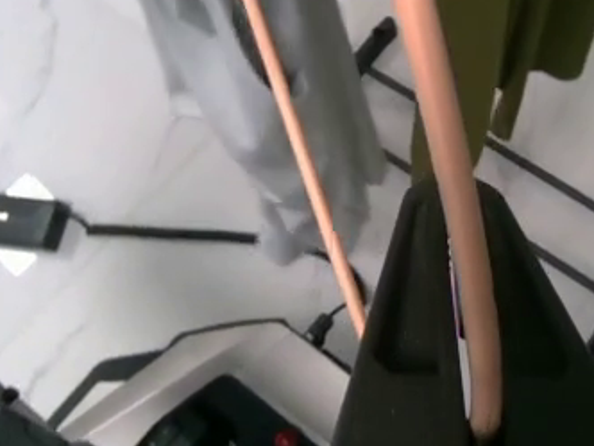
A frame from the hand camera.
Question: depth from camera for the surface at column 585, row 203
A: 196cm
B: 107cm
Answer: B

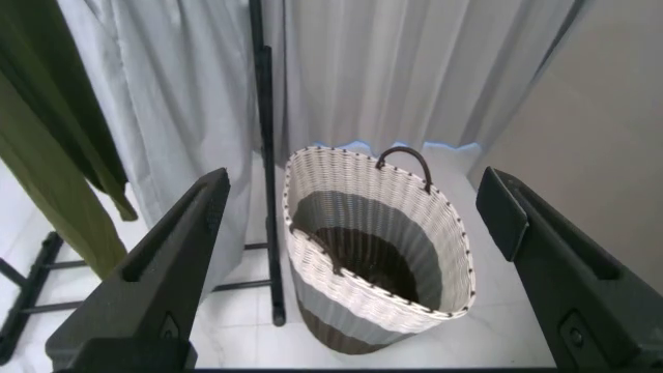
Question: depth from camera for the surface at column 54, row 103
A: 52cm
B: 25cm
C: 111cm
D: 235cm
Answer: A

